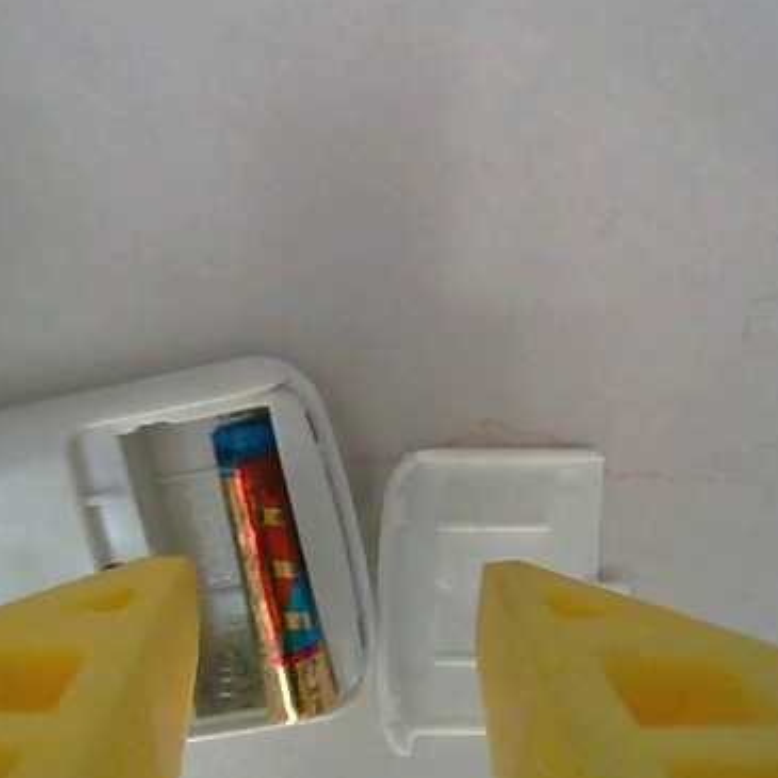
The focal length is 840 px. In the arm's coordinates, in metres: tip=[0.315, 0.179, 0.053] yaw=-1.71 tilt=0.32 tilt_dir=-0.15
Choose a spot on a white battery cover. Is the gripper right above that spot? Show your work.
White battery cover: pixel (448, 565)
Spot straight below the gripper: (338, 497)
Offset right in the image ≈ 0.018 m
Offset up in the image ≈ -0.015 m
Image right, in the arm's axes = (cos(yaw), sin(yaw)) = (cos(-1.71), sin(-1.71)) = (-0.139, -0.990)
Image up, in the arm's axes = (-sin(yaw), cos(yaw)) = (0.990, -0.139)
Move = offset right * image right + offset up * image up = 0.018 * (-0.139, -0.990) + (-0.015) * (0.990, -0.139) = (-0.017, -0.016) m
New position = tip + move = (0.315, 0.179) + (-0.017, -0.016) = (0.298, 0.163) m
Length of the move = sqrt((-0.017)^2 + (-0.016)^2) = 0.023 m
Lined up (within 0.02 m)? 0.023 >= 0.02, so no
